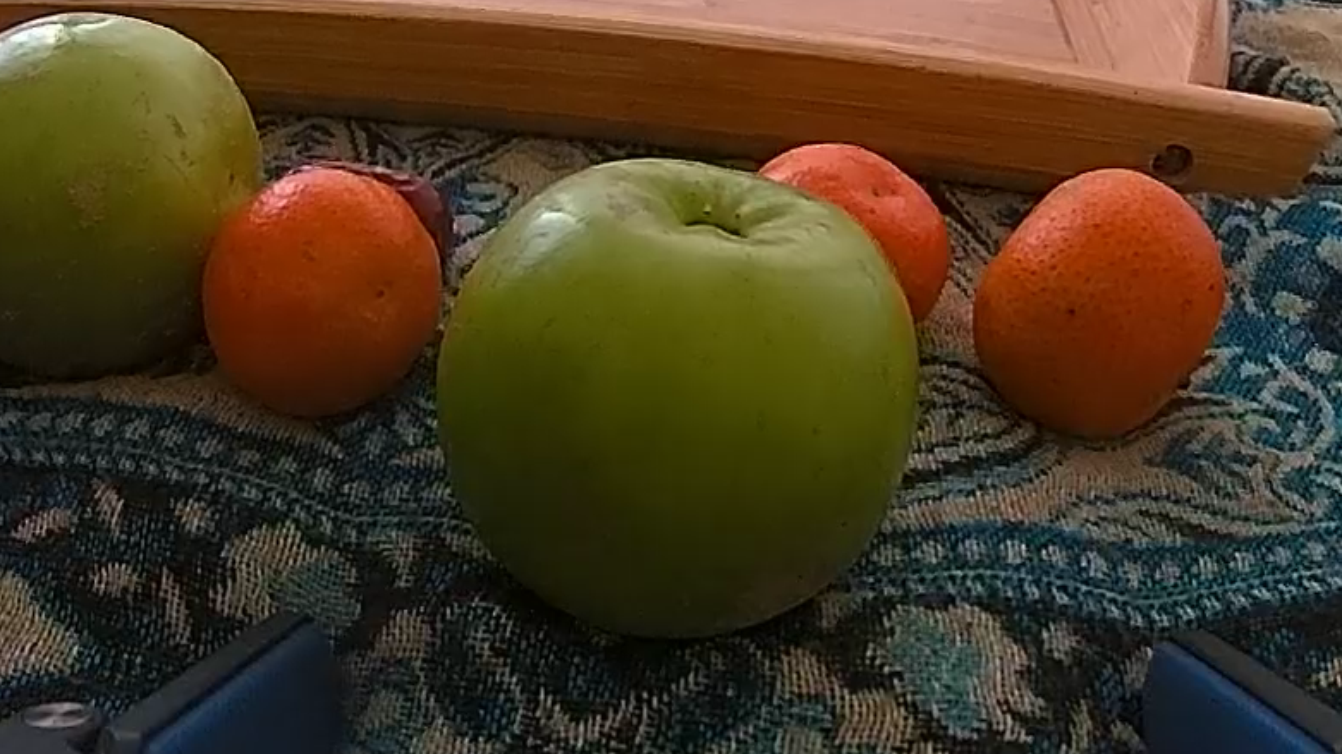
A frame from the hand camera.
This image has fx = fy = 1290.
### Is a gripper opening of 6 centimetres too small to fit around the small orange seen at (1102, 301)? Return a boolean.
False

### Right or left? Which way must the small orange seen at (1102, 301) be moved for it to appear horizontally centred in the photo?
left

